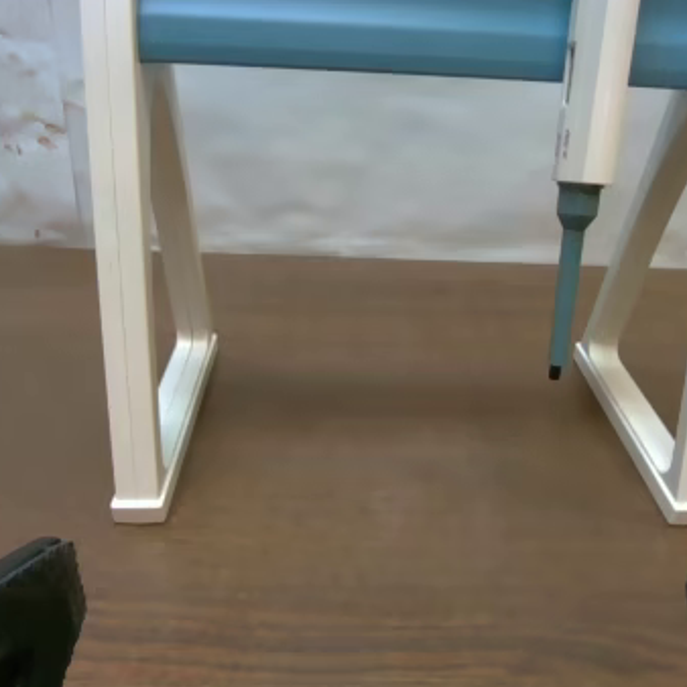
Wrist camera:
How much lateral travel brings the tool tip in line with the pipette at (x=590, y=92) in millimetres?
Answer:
Right by 76 mm.
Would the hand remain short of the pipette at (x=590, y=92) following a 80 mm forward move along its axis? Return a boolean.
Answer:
True
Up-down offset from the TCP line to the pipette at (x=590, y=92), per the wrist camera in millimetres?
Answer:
Up by 35 mm.
